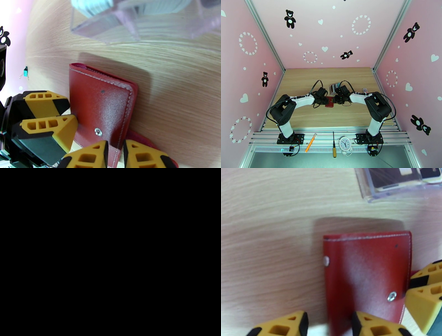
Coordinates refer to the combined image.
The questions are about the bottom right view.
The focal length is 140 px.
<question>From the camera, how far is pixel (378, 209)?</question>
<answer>About 105 millimetres</answer>
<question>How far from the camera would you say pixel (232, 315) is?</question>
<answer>About 77 millimetres</answer>
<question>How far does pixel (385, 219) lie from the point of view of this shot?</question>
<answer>About 108 millimetres</answer>
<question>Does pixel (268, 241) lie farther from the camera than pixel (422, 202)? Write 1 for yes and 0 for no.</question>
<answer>0</answer>
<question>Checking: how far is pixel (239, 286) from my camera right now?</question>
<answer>About 78 millimetres</answer>
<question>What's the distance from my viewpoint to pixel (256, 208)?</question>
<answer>About 76 millimetres</answer>
